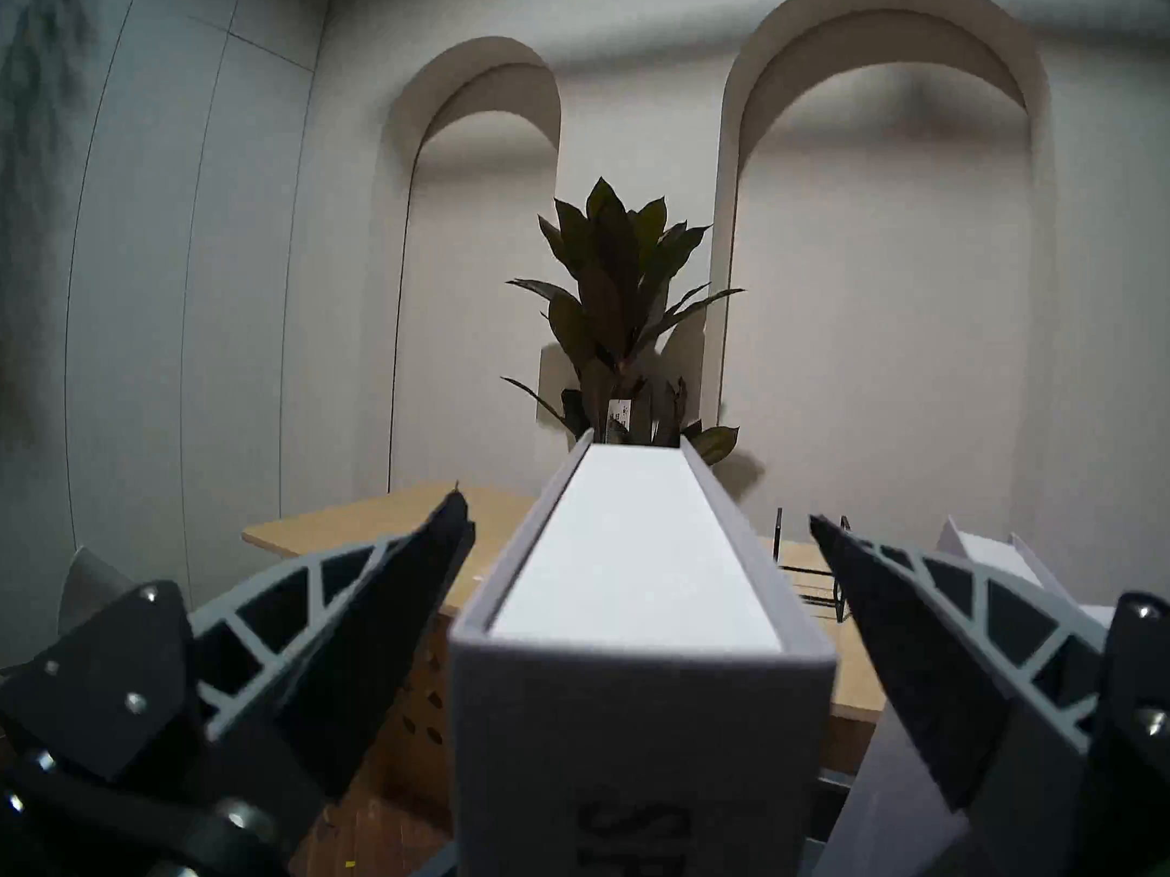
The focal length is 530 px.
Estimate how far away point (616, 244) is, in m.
1.155
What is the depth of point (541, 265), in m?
1.748
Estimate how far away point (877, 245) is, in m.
1.373
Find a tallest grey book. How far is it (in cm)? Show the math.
Pixel: (640, 709)
Edge pixels: (449, 679), (834, 679)
Apparent size = 834 - 449 = 385 px
True size ≈ 5.0 cm
Distance = focal length · true size / apparent size = 530 · 5.0 / 385 = 6.9 cm
